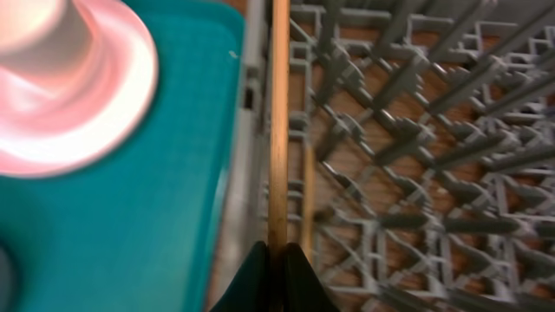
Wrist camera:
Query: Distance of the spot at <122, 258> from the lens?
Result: 9.1 inches
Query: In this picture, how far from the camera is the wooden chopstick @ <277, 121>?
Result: 4.1 inches
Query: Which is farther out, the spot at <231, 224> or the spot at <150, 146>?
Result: the spot at <150, 146>
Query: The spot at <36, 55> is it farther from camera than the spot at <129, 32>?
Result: no
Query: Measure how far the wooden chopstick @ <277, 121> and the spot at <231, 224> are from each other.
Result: 2.6 inches
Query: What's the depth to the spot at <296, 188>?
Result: 9.5 inches
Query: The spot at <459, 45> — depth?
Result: 10.8 inches
